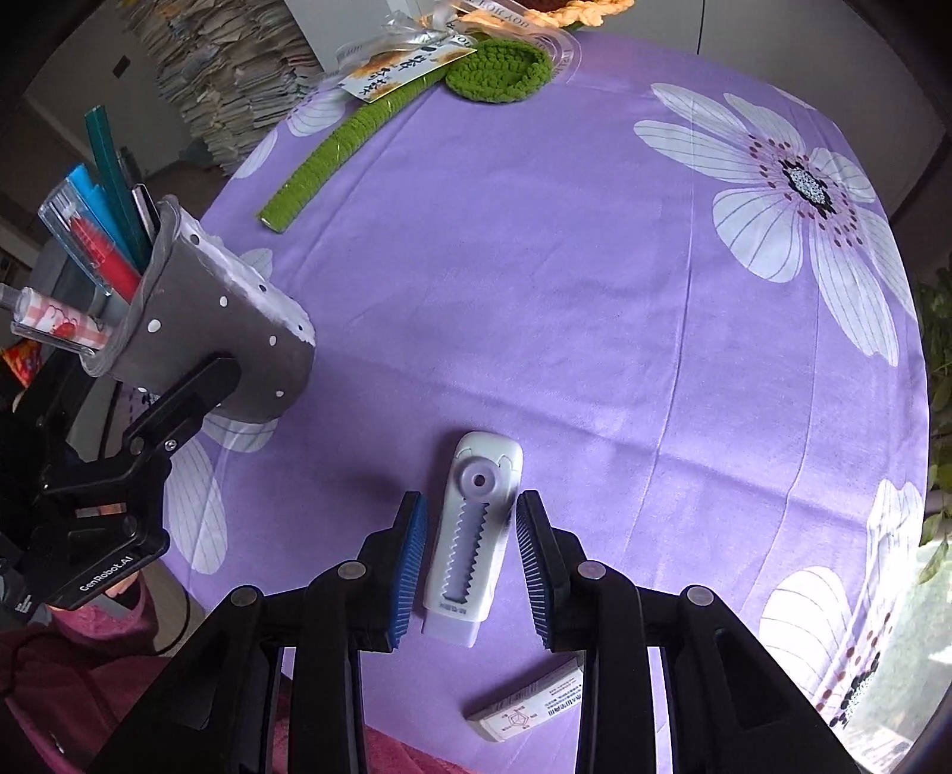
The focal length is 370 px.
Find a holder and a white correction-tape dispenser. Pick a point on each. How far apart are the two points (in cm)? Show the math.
Holder: at (221, 334), depth ≈ 10.8 cm
White correction-tape dispenser: at (470, 536), depth ≈ 11.9 cm
Gap across the image ≈ 11.4 cm
Depth gap = 11.9 - 10.8 = 1.1 cm
Straight-line distance = √(gap across the image² + depth gap²) = √(11.4² + 1.1²) = 11.5 cm
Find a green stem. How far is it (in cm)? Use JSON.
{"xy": [334, 161], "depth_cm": 19.1}
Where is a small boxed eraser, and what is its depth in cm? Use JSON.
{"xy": [530, 709], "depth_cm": 10.2}
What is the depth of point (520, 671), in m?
0.115
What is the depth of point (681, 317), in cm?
13.6
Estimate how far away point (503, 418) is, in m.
0.141
